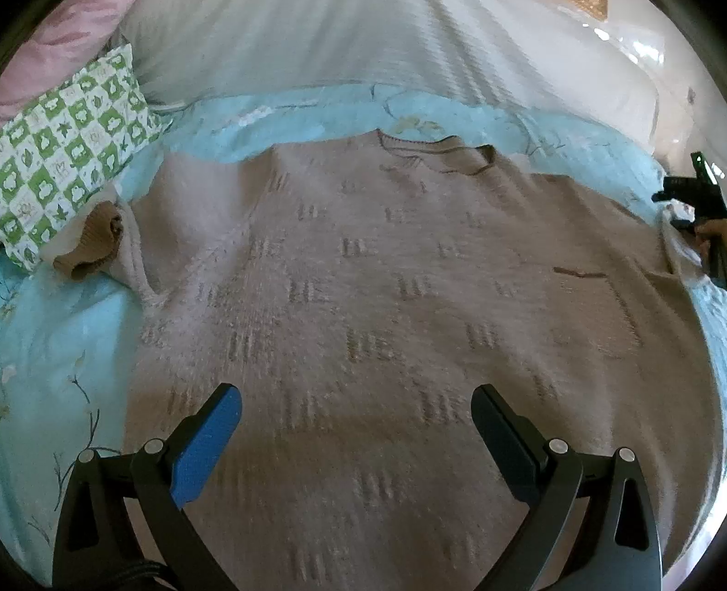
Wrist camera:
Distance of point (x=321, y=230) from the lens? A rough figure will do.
Approximately 20 centimeters.
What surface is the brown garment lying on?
a bed with a light blue patterned sheet
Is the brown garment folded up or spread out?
spread out
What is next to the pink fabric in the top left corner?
a green and white patterned pillow
